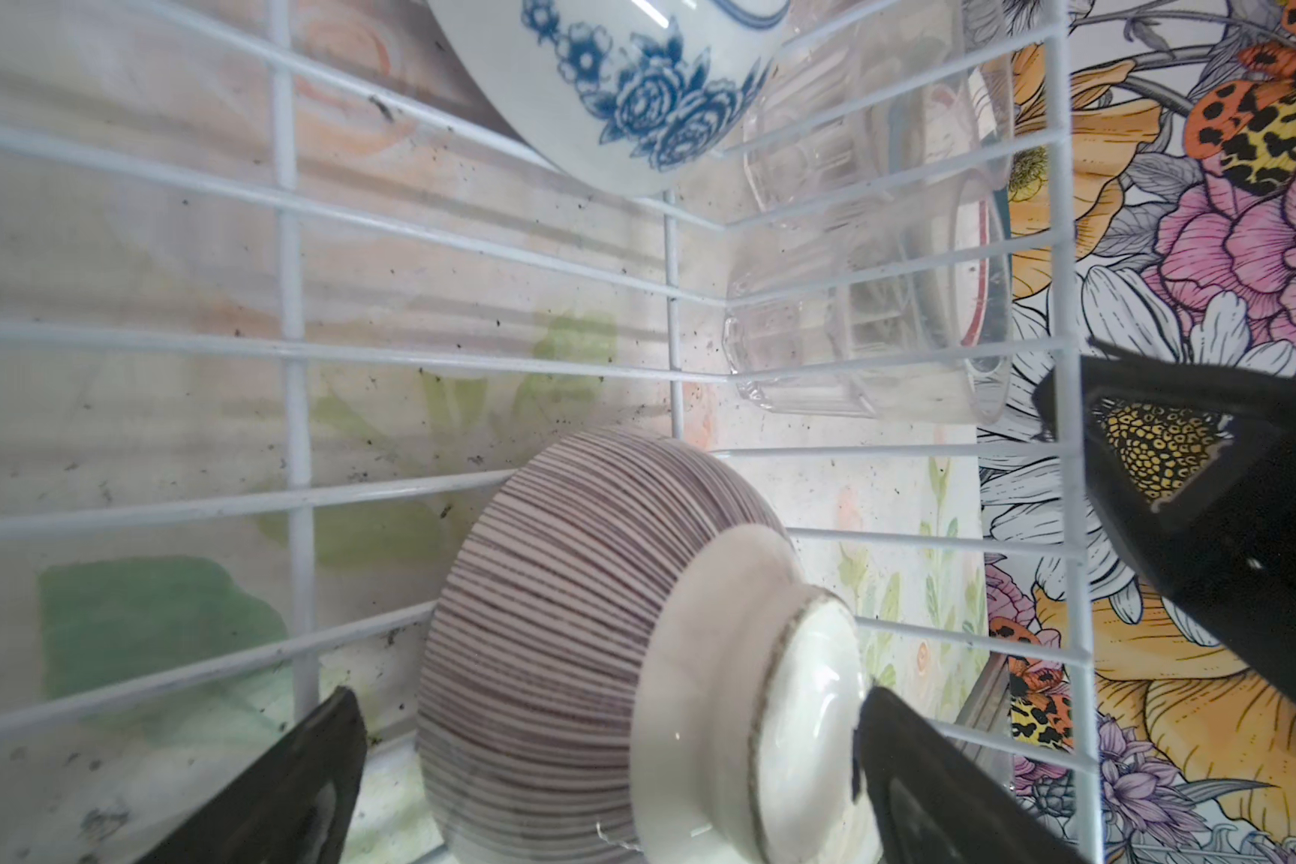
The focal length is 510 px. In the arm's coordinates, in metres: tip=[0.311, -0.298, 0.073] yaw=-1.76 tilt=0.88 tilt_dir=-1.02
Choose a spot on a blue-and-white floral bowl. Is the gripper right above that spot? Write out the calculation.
Blue-and-white floral bowl: at (619, 82)
Spot straight below the gripper: (609, 726)
Offset right in the image ~ 0.008 m
Offset up in the image ~ 0.125 m
Image right, in the arm's axes = (cos(yaw), sin(yaw)) = (cos(-1.76), sin(-1.76)) = (-0.188, -0.982)
Image up, in the arm's axes = (-sin(yaw), cos(yaw)) = (0.982, -0.188)
Move = offset right * image right + offset up * image up = 0.008 * (-0.188, -0.982) + 0.125 * (0.982, -0.188) = (0.121, -0.031) m
Goal = tip + move = (0.311, -0.298) + (0.121, -0.031) = (0.432, -0.329) m
Length of the move = sqrt(0.121**2 + (-0.031)**2) = 0.125 m
Lined up (within 0.02 m)? 0.125 >= 0.02, so no
